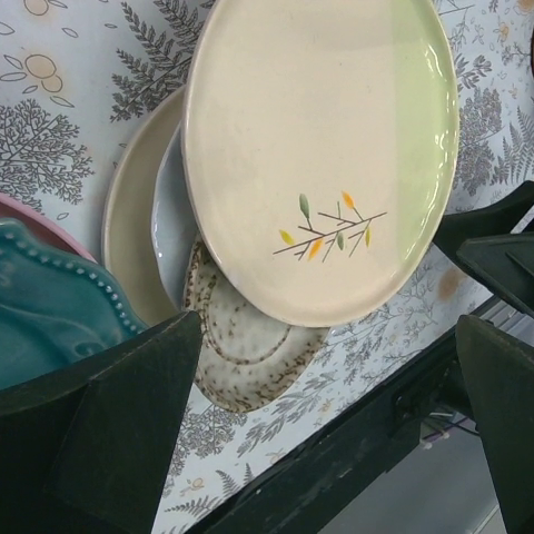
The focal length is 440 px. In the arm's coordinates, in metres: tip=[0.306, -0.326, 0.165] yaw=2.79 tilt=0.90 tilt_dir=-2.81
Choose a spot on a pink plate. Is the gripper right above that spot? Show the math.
Pink plate: pixel (0, 206)
Where the gripper would land: (201, 261)
Offset right in the picture ~ -0.070 m
Offset up in the picture ~ 0.035 m
Picture right, in the arm's axes = (cos(yaw), sin(yaw)) = (cos(2.79), sin(2.79)) = (-0.939, 0.344)
Picture up, in the arm's axes = (-sin(yaw), cos(yaw)) = (-0.344, -0.939)
Move = offset right * picture right + offset up * picture up = -0.070 * (-0.939, 0.344) + 0.035 * (-0.344, -0.939) = (0.054, -0.057) m
New position = tip + move = (0.306, -0.326) + (0.054, -0.057) = (0.360, -0.383) m
Distance to move = sqrt(0.054**2 + (-0.057)**2) = 0.079 m
Lined up (within 0.02 m)? 0.079 >= 0.02, so no
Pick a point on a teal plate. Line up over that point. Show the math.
Teal plate: pixel (57, 308)
Where the gripper would land: (201, 261)
Offset right in the picture ~ -0.062 m
Offset up in the picture ~ -0.006 m
Picture right, in the arm's axes = (cos(yaw), sin(yaw)) = (cos(2.79), sin(2.79)) = (-0.939, 0.344)
Picture up, in the arm's axes = (-sin(yaw), cos(yaw)) = (-0.344, -0.939)
Move = offset right * picture right + offset up * picture up = -0.062 * (-0.939, 0.344) + (-0.006) * (-0.344, -0.939) = (0.060, -0.016) m
New position = tip + move = (0.306, -0.326) + (0.060, -0.016) = (0.366, -0.342) m
Distance to move = sqrt(0.060**2 + (-0.016)**2) = 0.062 m
Already lined up (within 0.02 m)? 0.062 >= 0.02, so no
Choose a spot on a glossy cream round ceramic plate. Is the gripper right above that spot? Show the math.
Glossy cream round ceramic plate: pixel (322, 121)
Where the gripper would land: (201, 261)
Offset right in the picture ~ 0.075 m
Offset up in the picture ~ 0.062 m
Picture right, in the arm's axes = (cos(yaw), sin(yaw)) = (cos(2.79), sin(2.79)) = (-0.939, 0.344)
Picture up, in the arm's axes = (-sin(yaw), cos(yaw)) = (-0.344, -0.939)
Move = offset right * picture right + offset up * picture up = 0.075 * (-0.939, 0.344) + 0.062 * (-0.344, -0.939) = (-0.092, -0.032) m
New position = tip + move = (0.306, -0.326) + (-0.092, -0.032) = (0.214, -0.358) m
Distance to move = sqrt((-0.092)**2 + (-0.032)**2) = 0.097 m
Lined up (within 0.02 m)? 0.097 >= 0.02, so no
